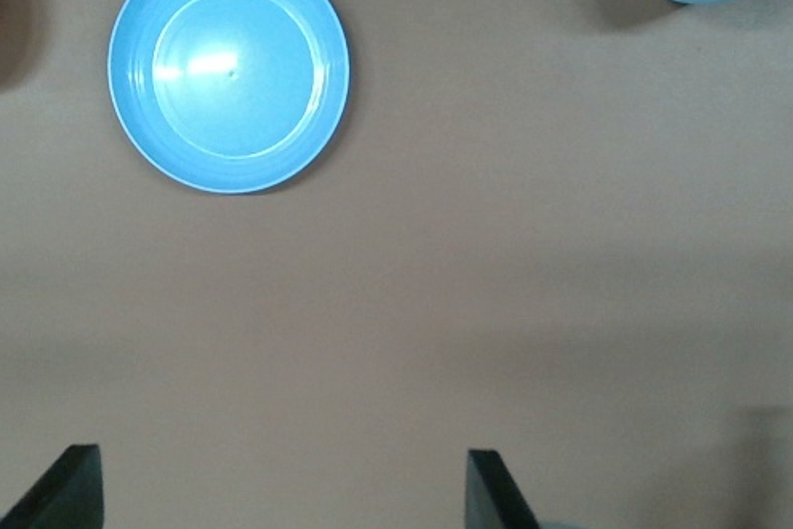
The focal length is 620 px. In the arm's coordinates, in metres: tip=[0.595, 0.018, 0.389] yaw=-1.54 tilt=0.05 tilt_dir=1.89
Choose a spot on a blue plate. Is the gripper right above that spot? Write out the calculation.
Blue plate: pixel (228, 52)
Where the gripper would land: (334, 248)
Offset right in the image ≈ -0.087 m
Offset up in the image ≈ 0.170 m
Image right, in the arm's axes = (cos(yaw), sin(yaw)) = (cos(-1.54), sin(-1.54)) = (0.031, -1.000)
Image up, in the arm's axes = (-sin(yaw), cos(yaw)) = (1.000, 0.031)
Move = offset right × image right + offset up × image up = -0.087 × (0.031, -1.000) + 0.170 × (1.000, 0.031) = (0.167, 0.092) m
Goal = tip + move = (0.595, 0.018) + (0.167, 0.092) = (0.762, 0.110) m
Length of the move = √(0.167² + 0.092²) = 0.191 m
Lined up (within 0.02 m)? 0.191 ≥ 0.02, so no
